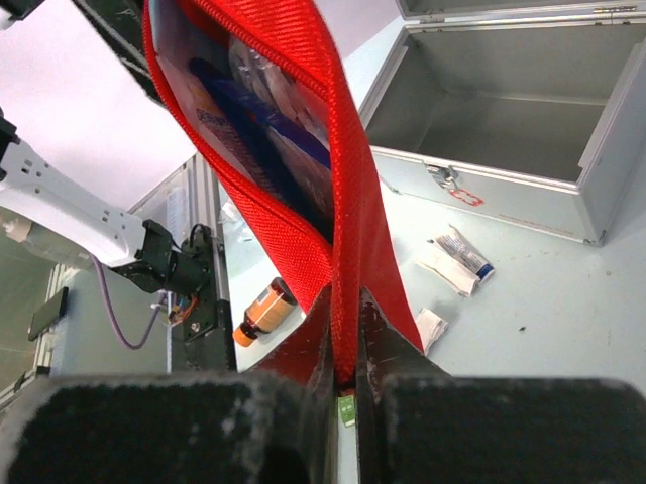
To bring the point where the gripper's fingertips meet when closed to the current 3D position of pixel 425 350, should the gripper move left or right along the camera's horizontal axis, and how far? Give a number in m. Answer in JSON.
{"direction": "right", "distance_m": 0.096}

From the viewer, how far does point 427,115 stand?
552 mm

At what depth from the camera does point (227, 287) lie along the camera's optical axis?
2.267 ft

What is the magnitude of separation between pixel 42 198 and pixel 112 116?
377 millimetres

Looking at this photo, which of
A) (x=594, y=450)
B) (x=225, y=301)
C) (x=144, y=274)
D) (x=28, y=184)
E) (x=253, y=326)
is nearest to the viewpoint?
(x=594, y=450)

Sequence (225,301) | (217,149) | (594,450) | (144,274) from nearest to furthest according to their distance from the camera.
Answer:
(594,450) → (217,149) → (144,274) → (225,301)

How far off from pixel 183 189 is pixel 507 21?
678 mm

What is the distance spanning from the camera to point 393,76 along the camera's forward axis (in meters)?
0.48

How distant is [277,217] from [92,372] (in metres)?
0.85

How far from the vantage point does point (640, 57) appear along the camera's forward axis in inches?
12.16

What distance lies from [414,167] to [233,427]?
0.41 metres

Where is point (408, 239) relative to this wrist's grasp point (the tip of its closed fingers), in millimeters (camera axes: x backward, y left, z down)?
(-366, -94, -21)

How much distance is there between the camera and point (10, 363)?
1203mm

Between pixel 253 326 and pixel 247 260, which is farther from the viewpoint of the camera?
pixel 247 260

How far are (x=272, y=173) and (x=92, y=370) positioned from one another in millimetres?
845

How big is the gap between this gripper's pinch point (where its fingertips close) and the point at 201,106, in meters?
0.08

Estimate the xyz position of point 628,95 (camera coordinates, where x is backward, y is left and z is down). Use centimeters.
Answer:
(-31.0, -22.9, -11.0)

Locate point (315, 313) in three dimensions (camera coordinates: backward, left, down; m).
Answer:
(-0.114, 0.002, 0.019)

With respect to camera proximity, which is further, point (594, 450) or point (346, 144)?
point (346, 144)

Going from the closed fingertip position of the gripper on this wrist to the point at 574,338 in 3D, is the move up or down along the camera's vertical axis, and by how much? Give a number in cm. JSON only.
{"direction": "down", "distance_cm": 6.7}

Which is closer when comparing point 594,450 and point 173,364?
point 594,450

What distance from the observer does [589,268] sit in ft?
1.25

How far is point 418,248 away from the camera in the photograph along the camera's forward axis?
0.50 metres

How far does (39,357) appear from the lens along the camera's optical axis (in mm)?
994

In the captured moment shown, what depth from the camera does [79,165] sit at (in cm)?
88.9

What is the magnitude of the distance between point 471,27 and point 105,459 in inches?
19.32

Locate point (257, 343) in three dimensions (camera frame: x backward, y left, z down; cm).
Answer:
(-60.2, 8.8, 13.9)
